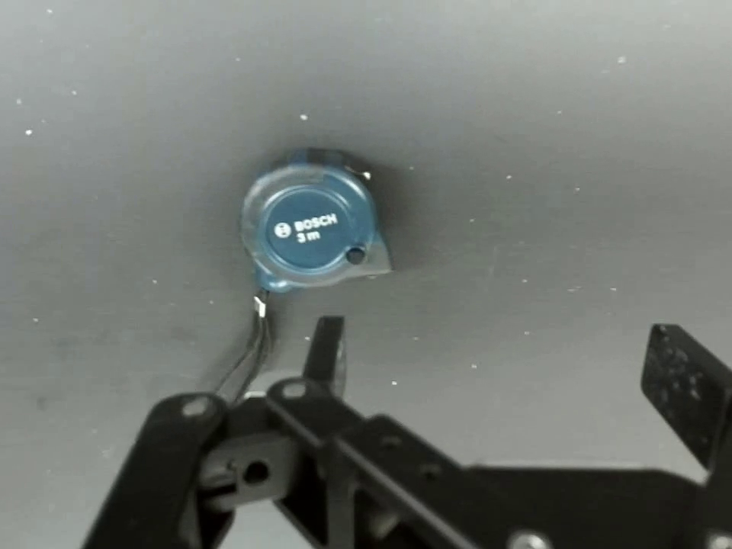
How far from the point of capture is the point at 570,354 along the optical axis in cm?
31.0

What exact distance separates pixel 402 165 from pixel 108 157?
13.3cm

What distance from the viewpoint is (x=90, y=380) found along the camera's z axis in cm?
30.6

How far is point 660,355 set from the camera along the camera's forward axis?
0.148 m

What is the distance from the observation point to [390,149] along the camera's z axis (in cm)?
26.1

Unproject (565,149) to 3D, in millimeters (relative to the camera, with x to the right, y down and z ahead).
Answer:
(95, -60, 263)

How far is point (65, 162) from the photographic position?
0.848 feet

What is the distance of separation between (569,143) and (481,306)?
9.3 cm

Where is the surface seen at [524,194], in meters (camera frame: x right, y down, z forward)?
(0.078, -0.040, 0.271)

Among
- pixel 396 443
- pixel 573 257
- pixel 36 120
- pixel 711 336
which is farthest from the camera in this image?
pixel 711 336

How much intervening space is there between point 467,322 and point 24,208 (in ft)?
0.727

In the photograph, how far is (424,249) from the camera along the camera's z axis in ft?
0.924

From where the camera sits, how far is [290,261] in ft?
0.809

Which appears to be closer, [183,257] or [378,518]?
[378,518]

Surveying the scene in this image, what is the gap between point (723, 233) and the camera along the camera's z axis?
283 millimetres

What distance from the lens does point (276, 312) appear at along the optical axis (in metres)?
0.294

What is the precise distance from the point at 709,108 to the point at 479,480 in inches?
9.93

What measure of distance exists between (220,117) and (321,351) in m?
0.157

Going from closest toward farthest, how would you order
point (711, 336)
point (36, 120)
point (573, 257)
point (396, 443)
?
point (396, 443) → point (36, 120) → point (573, 257) → point (711, 336)

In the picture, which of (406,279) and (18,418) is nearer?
(406,279)

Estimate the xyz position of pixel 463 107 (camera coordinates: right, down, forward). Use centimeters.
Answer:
(4.5, -7.6, 25.4)

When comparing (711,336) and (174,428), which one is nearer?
(174,428)

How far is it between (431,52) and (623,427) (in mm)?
247
